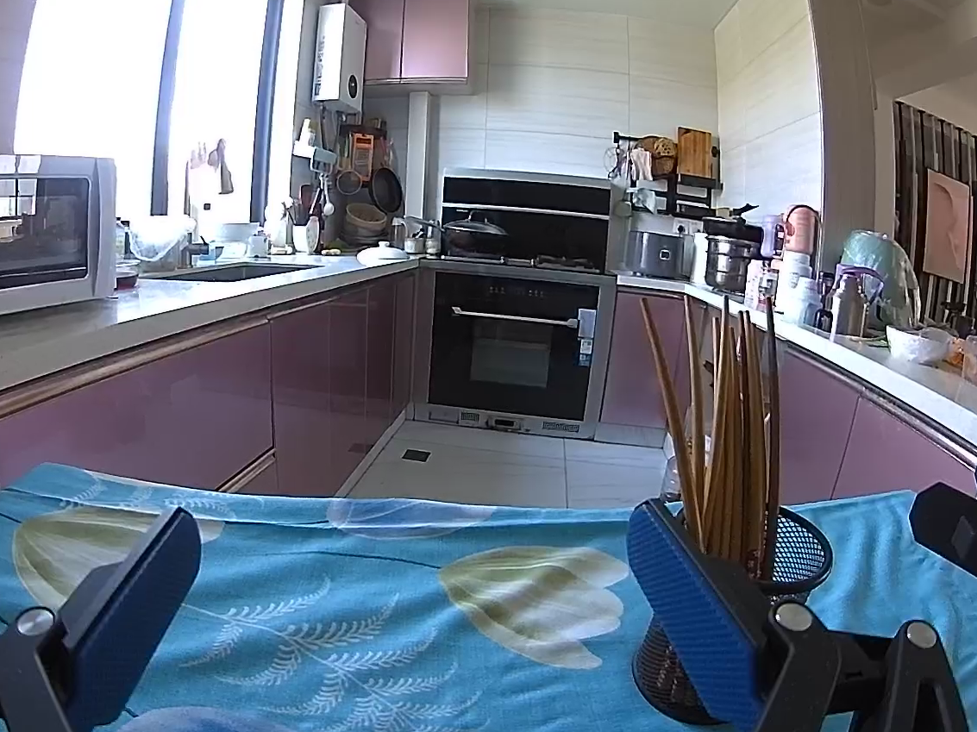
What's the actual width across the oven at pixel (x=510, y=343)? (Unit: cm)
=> 89.1
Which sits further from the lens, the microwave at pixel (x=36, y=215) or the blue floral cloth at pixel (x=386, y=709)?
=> microwave
